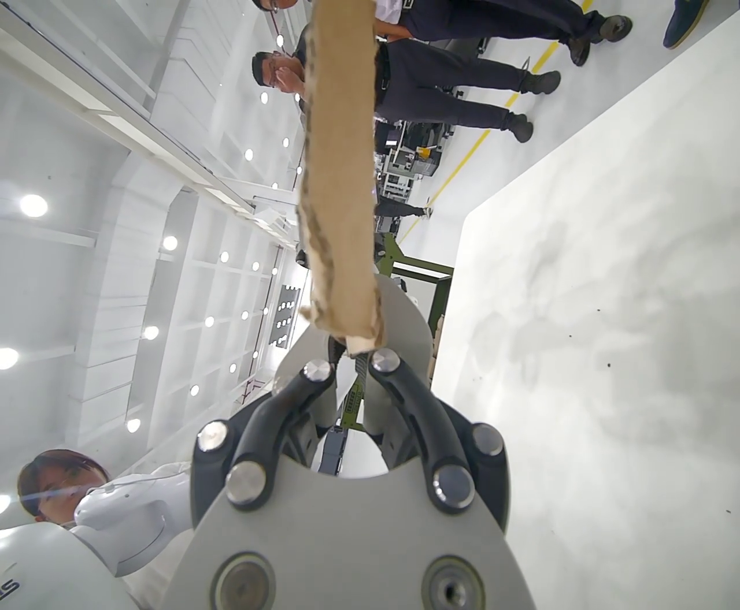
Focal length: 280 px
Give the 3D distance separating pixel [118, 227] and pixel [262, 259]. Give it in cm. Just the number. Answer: 326.6
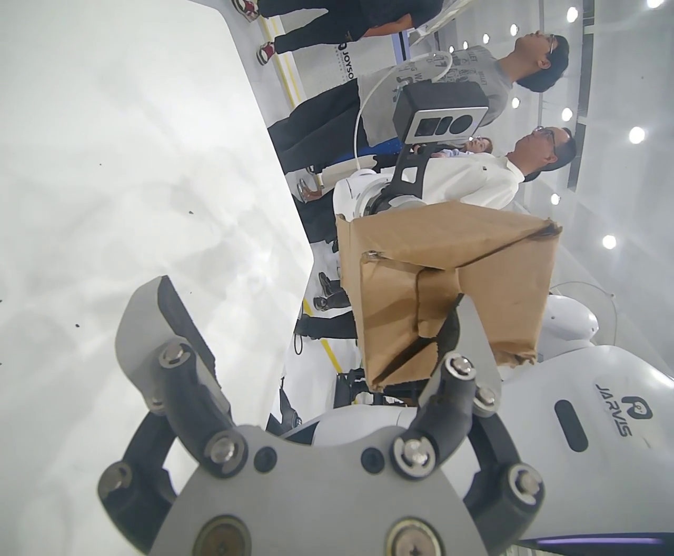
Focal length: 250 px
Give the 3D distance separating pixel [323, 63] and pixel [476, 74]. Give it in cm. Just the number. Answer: 173.0
